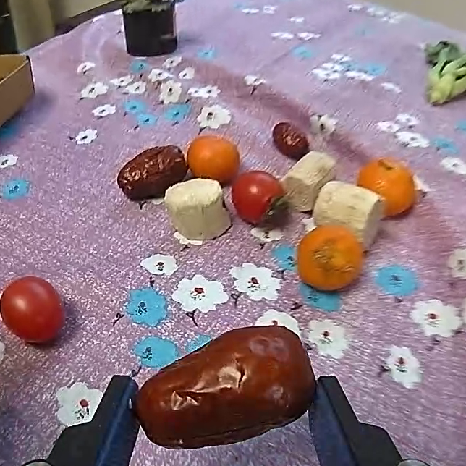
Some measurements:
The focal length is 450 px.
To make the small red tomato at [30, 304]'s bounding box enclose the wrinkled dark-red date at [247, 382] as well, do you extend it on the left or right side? Right.
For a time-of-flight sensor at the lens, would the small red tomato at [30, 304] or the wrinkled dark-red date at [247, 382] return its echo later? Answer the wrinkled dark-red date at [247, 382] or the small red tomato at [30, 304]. The small red tomato.
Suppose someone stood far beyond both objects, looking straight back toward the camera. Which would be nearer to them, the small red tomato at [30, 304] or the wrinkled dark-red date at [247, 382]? The small red tomato.
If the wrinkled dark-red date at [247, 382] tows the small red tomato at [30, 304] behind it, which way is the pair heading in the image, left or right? Right.
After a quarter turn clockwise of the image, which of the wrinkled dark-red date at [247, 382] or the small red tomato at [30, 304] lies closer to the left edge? The wrinkled dark-red date.
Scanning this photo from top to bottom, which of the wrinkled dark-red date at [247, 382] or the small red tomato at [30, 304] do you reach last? The wrinkled dark-red date.
